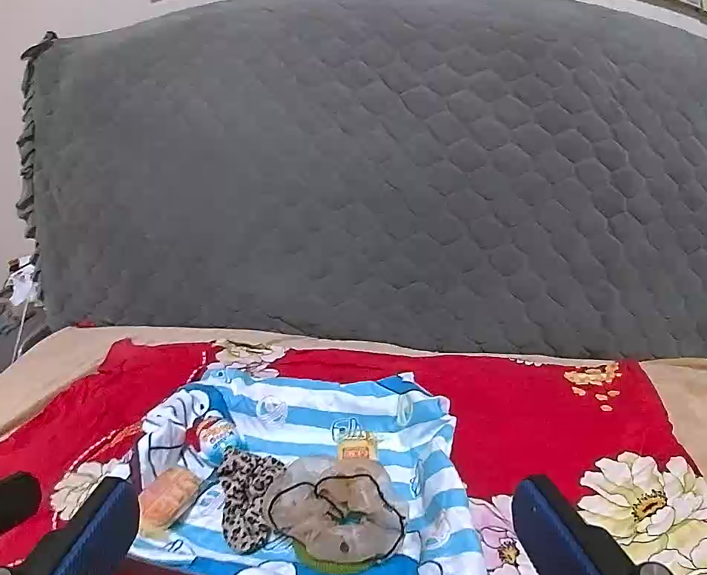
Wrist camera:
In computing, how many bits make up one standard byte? Eight bits
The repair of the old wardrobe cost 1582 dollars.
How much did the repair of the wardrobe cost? 1582 dollars
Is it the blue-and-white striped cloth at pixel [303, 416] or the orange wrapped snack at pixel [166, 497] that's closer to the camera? orange wrapped snack
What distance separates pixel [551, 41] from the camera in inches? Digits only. 22.3
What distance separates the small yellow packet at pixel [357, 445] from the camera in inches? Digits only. 17.0
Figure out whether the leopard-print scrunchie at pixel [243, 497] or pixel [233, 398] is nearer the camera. leopard-print scrunchie at pixel [243, 497]
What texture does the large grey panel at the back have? A quilted, padded texture
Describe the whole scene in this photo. A blue-and-white striped cloth lies on a red floral bedspread, holding a leopard-print scrunchie, a sheer beige scrunchie and a few small packaged items. Behind it stands a large grey quilted panel, and dark gripper fingers show at the lower edges.
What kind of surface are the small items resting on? They are on a striped cloth spread over a red floral bedspread.
